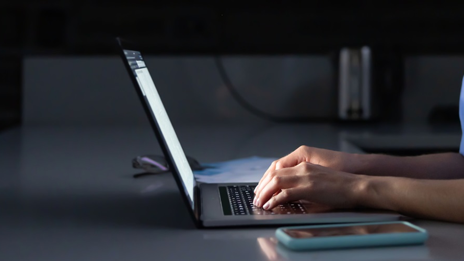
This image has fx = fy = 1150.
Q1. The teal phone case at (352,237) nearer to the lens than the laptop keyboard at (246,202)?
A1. yes

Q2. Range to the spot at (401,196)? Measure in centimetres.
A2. 118.3 cm

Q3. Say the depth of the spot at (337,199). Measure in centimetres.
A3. 120.2 cm

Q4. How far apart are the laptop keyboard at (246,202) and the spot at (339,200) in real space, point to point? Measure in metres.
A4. 0.113 m

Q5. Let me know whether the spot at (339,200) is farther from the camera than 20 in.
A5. yes

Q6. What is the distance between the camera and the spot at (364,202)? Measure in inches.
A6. 47.2 in

